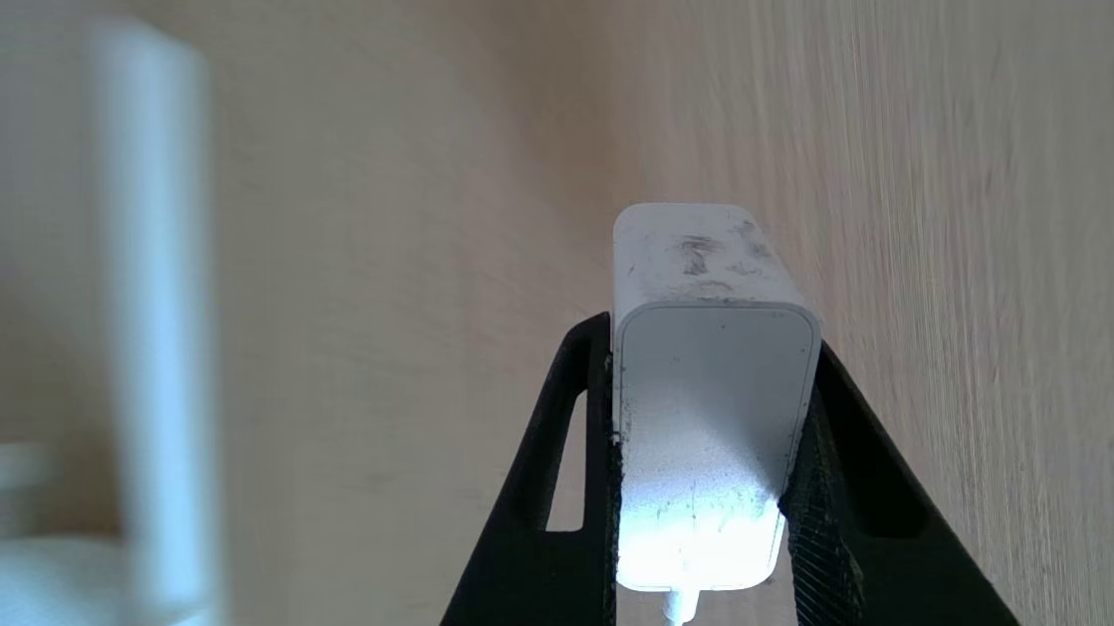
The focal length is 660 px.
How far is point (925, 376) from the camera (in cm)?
18.7
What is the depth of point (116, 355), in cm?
19.2
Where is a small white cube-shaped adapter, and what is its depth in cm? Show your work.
Location: (719, 339)
Edge pixels: (613, 397), (808, 397)
Span in pixels = 808 - 613 = 195 px
Actual span ~ 2.9 cm
Distance = focal length * actual span / span in pixels = 660 * 2.9 / 195 = 9.8 cm
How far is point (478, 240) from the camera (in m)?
0.191
